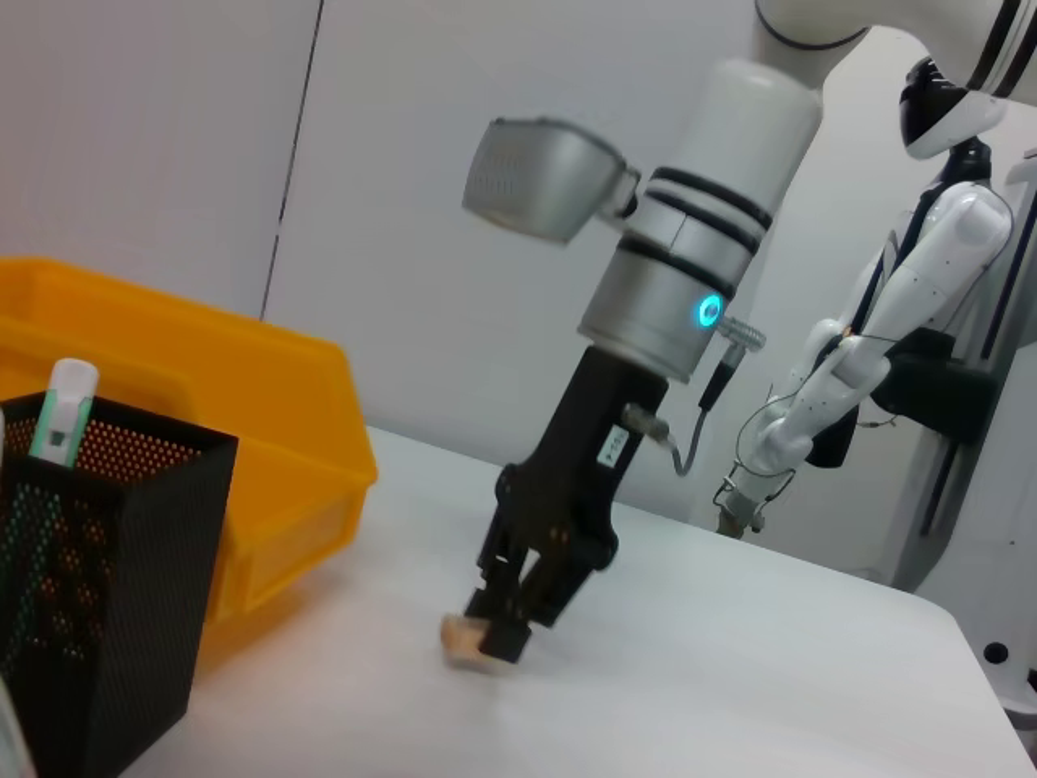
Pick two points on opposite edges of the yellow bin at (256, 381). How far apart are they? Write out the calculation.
True size ≈ 21.0 cm
Edges: (72, 267), (335, 550)
Apparent size = √((335 - 72)² + (550 - 267)²) = 386 px
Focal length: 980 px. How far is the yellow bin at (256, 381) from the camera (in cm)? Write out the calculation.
Depth = focal length × true size / apparent size = 980 × 21.0 / 386 = 53.3 cm
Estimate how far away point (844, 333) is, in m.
1.917
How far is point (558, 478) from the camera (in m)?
0.439
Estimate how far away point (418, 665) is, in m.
0.453
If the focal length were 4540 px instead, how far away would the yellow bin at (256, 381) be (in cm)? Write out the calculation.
Depth = focal length × true size / apparent size = 4540 × 21.0 / 386 = 247.0 cm
